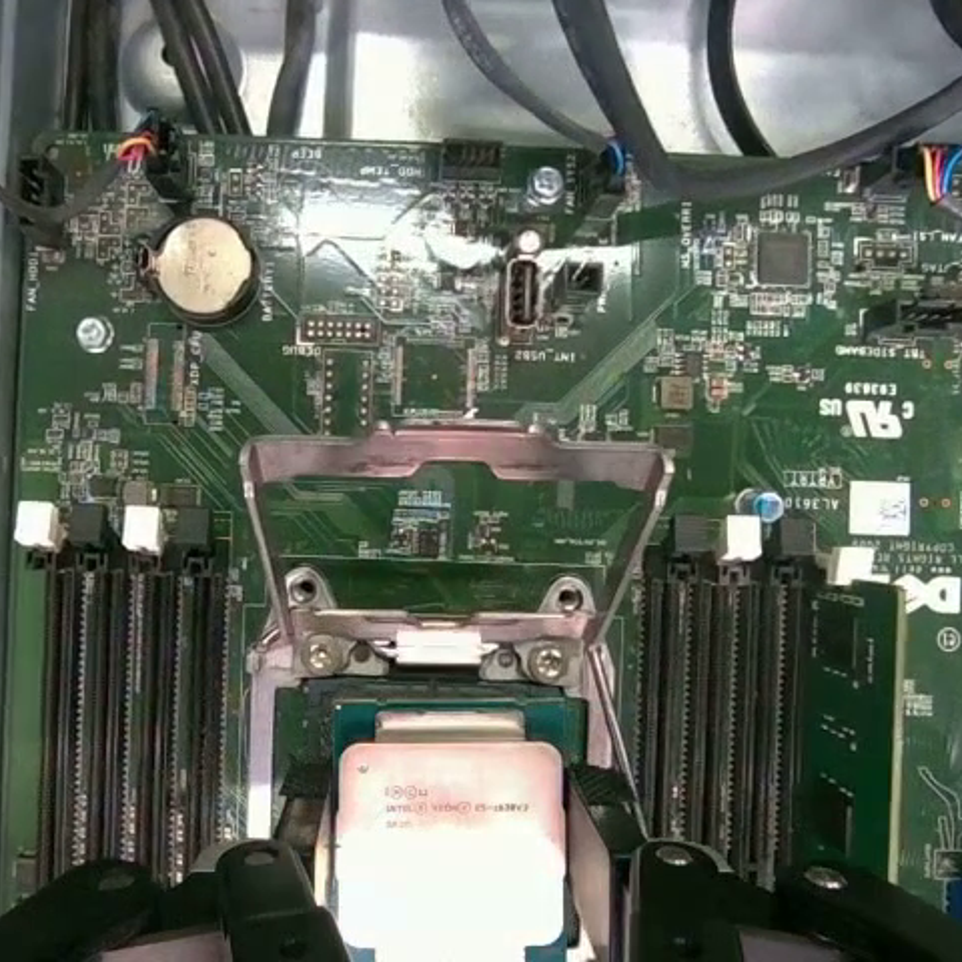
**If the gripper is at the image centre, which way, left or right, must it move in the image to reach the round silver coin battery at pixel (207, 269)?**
left

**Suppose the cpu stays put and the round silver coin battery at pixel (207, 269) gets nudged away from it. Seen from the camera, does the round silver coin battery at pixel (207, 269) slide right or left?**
left

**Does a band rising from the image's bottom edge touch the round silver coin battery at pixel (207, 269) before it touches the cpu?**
no

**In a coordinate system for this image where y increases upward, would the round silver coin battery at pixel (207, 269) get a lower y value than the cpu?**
no

